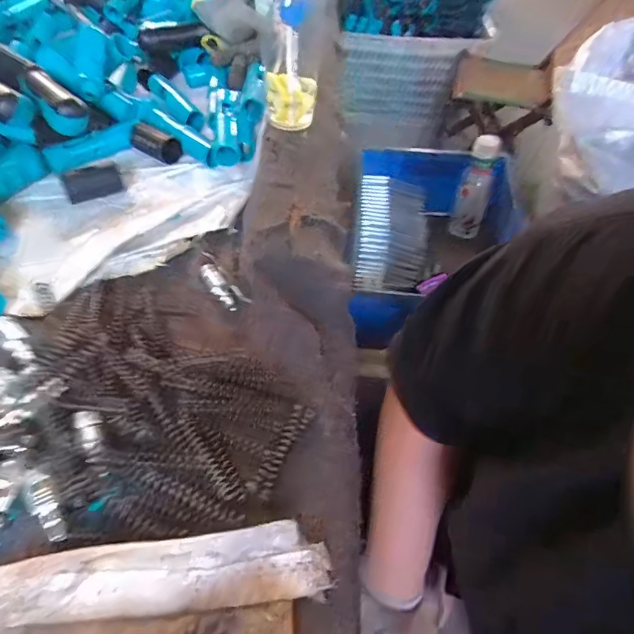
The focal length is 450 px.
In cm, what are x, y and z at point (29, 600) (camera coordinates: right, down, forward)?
(-17.7, 17.5, 27.9)

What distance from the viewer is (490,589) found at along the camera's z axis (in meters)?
0.316

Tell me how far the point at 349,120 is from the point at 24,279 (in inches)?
74.84

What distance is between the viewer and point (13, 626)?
0.903 feet

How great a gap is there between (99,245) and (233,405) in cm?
23.2

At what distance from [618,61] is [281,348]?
0.861 m

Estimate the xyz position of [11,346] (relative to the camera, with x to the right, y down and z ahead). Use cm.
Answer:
(-25.5, 2.5, 38.0)

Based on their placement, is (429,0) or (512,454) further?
(429,0)

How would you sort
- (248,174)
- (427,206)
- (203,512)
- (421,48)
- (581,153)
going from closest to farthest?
(203,512) < (248,174) < (581,153) < (427,206) < (421,48)

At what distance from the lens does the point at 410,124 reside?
6.890 feet

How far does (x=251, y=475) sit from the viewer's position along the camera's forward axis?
0.327m

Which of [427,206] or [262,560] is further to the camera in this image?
[427,206]

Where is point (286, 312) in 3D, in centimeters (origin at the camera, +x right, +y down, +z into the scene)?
(-2.7, -0.4, 40.6)

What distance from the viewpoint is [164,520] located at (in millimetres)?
306

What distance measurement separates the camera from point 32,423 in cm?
33.3

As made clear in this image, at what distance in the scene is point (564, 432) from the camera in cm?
32.4

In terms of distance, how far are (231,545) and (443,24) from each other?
241.1cm

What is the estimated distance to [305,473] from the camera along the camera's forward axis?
1.099 feet

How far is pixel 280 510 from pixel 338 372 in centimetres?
11.5

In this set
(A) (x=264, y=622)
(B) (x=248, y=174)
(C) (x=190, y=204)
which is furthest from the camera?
(B) (x=248, y=174)

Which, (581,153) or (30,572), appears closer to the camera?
(30,572)

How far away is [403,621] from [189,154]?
55.7cm

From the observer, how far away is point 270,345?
390 mm
